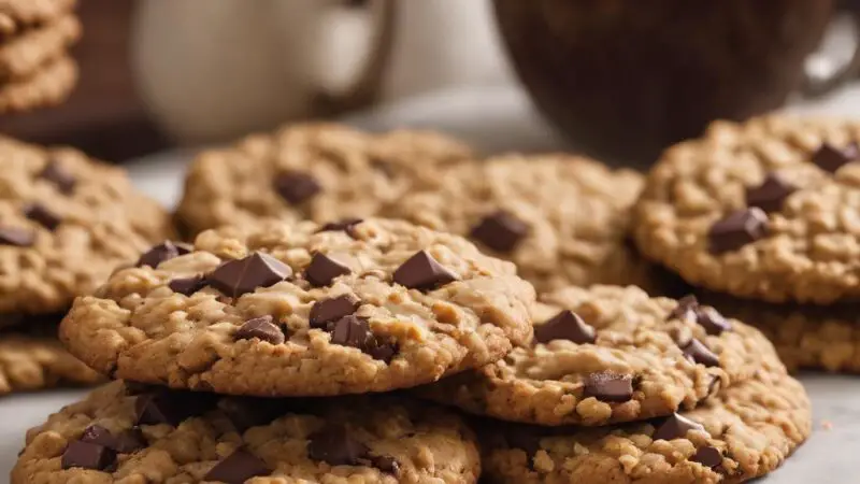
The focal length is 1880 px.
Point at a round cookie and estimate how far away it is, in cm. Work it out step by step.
Position in the image: (305, 310)
Edge pixels: (60, 329), (531, 297)
Size in the image = sqrt((531 - 60)**2 + (329 - 297)**2) = 472 px
Physical size ~ 8.4 cm
Distance = focal length * physical size / size in the image = 1880 * 8.4 / 472 = 33.5 cm
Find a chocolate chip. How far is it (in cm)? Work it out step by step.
Position in the image: (248, 274)
Edge pixels: (208, 282), (289, 267)
Size in the image = sqrt((289 - 208)**2 + (282 - 267)**2) = 82 px
Physical size ~ 1.5 cm
Distance = focal length * physical size / size in the image = 1880 * 1.5 / 82 = 34.4 cm
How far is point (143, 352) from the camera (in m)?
0.327
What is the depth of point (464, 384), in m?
0.338
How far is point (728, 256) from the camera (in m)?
0.381
